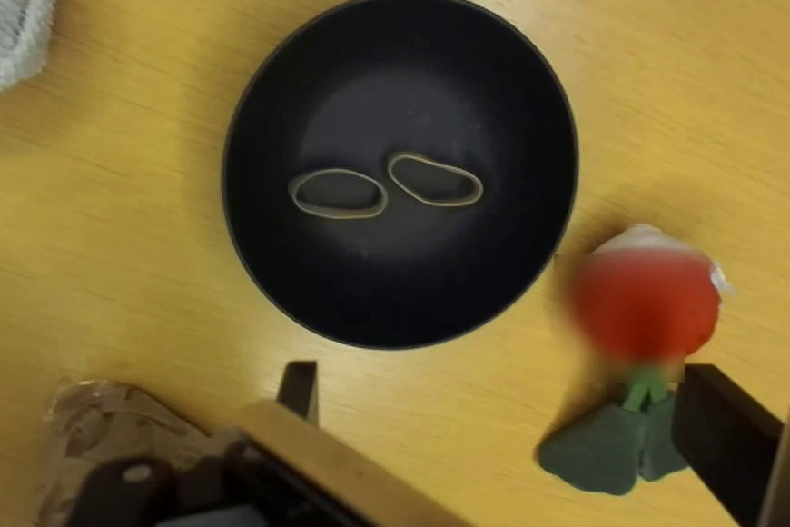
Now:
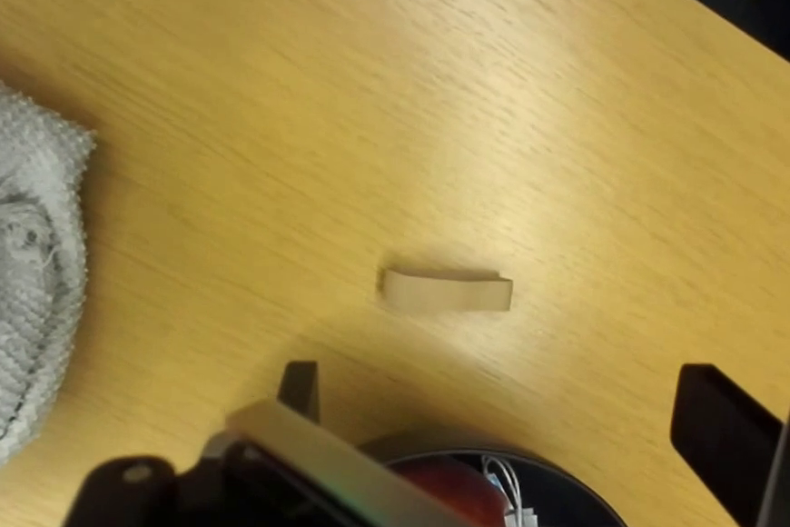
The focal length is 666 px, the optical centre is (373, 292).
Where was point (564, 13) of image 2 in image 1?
out of view
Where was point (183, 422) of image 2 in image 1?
[166, 56]
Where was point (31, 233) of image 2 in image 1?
out of view
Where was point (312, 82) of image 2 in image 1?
out of view
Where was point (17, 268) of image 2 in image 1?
out of view
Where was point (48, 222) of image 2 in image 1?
out of view
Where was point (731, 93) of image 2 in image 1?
out of view
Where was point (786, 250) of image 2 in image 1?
out of view
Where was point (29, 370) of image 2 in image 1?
out of view
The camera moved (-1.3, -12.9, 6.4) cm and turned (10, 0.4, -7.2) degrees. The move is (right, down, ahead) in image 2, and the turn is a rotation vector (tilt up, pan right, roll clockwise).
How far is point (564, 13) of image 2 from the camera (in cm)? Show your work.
In image 1: out of view, so can't triangulate
Depth by eye ≈ 27.4 cm
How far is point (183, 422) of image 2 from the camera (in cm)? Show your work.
In image 1: (166, 56)
Lens distortion: small
With the camera's turn undone = (166, 56) rotated by (-10, -0.4, 7.2) degrees = (194, 157)
Parallax in y = 157 - 422 = -265 px
Pixels from centre = 157 - 292 = -135 px
Depth = (focal length × move down - pixels from centre × move ahead) / parallax = (666 × (-12.9) - (-135) × 6.4) / (-265) = (-8591.4 - (-864)) / (-265) = -7727.4 / (-265) = 29.2 cm
